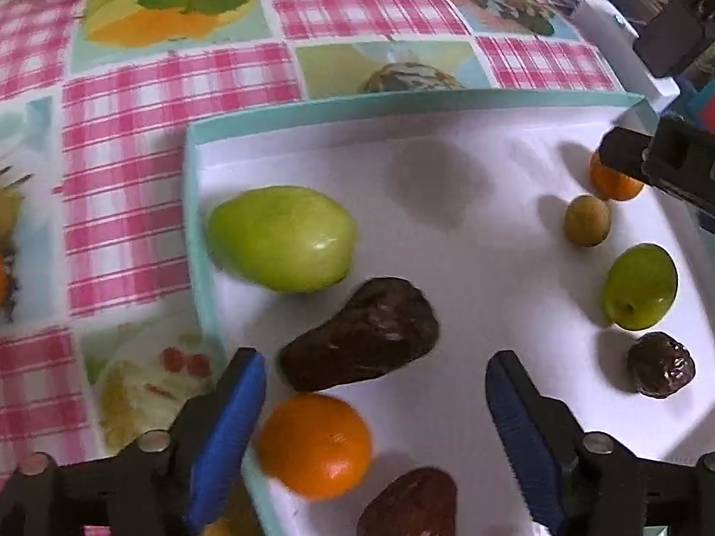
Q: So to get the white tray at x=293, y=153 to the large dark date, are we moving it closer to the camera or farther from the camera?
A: Closer.
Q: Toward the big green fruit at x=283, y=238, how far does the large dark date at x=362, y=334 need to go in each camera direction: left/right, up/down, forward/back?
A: Left 2.7 cm; up 2.6 cm; forward 2.5 cm.
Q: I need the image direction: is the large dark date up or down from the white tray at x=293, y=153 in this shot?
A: Down.
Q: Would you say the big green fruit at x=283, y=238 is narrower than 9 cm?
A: Yes.
